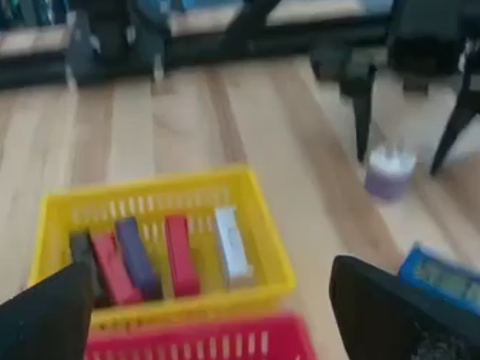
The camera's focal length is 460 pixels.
The separation between the fingertips and the yellow tray at (x=47, y=219) measures 23 centimeters.
